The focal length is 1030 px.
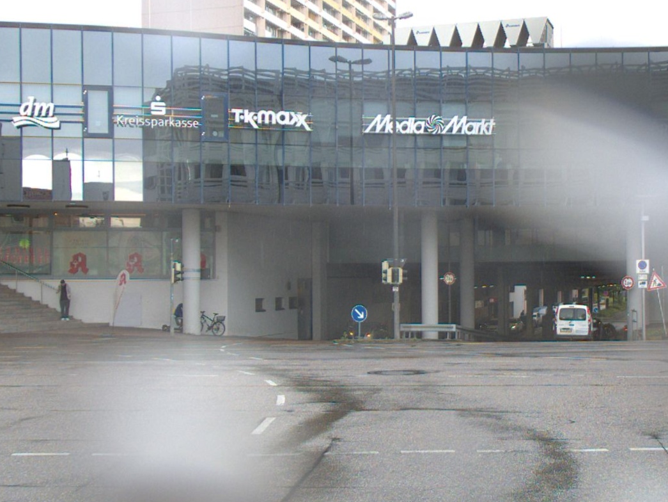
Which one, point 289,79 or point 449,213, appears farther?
point 449,213

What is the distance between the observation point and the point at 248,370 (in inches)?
829

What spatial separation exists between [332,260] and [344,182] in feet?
71.6

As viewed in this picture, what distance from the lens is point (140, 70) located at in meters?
44.3

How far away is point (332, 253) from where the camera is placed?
6086 centimetres

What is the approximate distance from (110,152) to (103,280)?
7.14 m

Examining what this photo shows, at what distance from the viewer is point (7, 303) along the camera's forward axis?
46376 mm

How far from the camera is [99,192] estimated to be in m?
43.7

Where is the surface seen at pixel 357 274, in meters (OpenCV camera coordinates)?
(1.60, 1.47, 68.40)

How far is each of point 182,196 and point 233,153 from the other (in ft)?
9.42

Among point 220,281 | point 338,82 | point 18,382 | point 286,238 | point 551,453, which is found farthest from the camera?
point 286,238

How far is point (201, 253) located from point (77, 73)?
938 centimetres

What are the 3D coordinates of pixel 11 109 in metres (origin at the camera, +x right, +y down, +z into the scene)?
(-13.16, -5.48, 43.50)

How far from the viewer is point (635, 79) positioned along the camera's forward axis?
46769 mm

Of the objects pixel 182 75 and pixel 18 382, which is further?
pixel 182 75

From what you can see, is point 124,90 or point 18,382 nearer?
point 18,382

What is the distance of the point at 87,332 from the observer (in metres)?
45.2

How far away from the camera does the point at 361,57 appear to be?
46544 mm

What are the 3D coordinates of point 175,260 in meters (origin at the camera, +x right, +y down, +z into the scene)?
(-6.74, 0.37, 44.85)

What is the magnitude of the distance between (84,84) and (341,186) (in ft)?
38.0

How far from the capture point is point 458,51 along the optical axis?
47.1 metres

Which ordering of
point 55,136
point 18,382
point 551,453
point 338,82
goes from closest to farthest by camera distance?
point 551,453, point 18,382, point 55,136, point 338,82

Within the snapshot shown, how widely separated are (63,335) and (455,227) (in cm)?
2380
